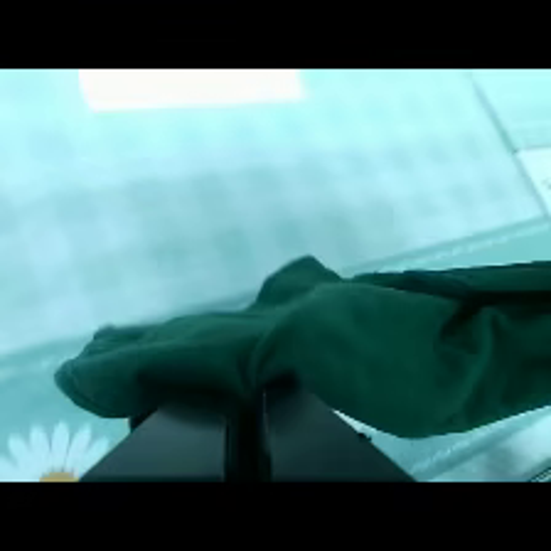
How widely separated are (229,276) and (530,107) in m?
0.696

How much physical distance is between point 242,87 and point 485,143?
418 mm

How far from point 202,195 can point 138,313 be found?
16.8cm

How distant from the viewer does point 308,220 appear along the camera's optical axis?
28.49 inches

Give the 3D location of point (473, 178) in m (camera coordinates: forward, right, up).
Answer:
(0.886, 0.325, 0.160)

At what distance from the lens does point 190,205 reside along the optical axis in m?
0.661

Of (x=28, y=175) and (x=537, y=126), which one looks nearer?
(x=28, y=175)

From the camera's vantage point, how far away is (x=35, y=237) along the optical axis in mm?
571

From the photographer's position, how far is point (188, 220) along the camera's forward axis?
651 millimetres

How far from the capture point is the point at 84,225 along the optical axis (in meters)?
0.598

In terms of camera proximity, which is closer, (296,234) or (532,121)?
(296,234)

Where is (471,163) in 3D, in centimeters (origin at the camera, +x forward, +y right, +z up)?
(89.6, 32.5, 18.4)

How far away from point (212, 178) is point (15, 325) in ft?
0.921

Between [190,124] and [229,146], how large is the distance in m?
0.054

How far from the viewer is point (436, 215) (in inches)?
32.30

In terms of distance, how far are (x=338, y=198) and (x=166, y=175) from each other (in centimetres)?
22.7

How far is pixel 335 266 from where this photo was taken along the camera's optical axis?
2.337 ft

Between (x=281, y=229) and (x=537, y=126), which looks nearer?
(x=281, y=229)

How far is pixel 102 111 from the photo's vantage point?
661 millimetres

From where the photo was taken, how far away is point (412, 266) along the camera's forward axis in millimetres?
764

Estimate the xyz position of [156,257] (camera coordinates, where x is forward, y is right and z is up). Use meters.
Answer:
(0.617, -0.105, 0.029)
